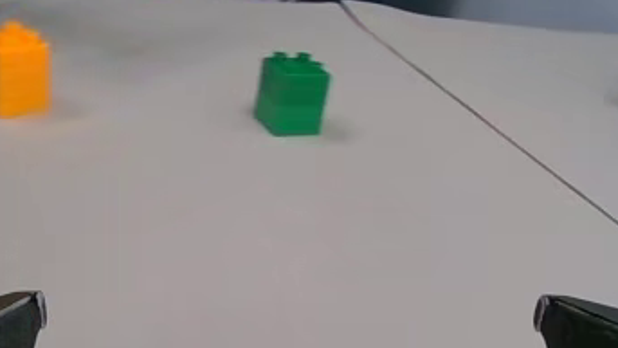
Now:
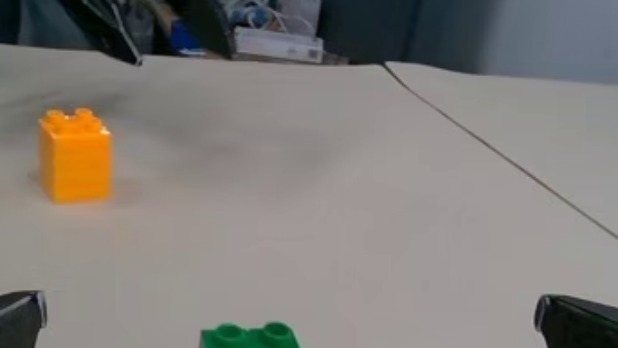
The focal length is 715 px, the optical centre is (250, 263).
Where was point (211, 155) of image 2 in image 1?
[148, 76]
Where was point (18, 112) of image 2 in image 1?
out of view
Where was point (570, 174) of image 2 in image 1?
[509, 107]
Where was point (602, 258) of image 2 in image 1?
[523, 180]
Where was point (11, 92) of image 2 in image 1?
out of view
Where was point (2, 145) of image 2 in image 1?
out of view
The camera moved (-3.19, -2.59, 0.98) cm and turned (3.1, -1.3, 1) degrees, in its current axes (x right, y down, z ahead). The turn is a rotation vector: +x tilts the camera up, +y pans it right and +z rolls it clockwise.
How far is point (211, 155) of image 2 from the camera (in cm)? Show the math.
Match in image 1: (148, 76)
Lens distortion: small
Without the rotation = (148, 76) rotated by (-3.1, 1.3, -1) degrees = (163, 119)
Parallax in x = 163 - 211 = -48 px
Pixels from centre = 163 - 250 = -87 px
Depth = (focal length * move right - pixels from centre * move ahead) / parallax = (715 * (-3.19) - (-87) * 0.98) / (-48) = (-2280.85 - (-85.26)) / (-48) = -2195.59 / (-48) = 45.7 cm
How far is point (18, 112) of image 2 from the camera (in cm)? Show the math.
Match in image 1: out of view, so can't triangulate
Depth ~ 47.6 cm
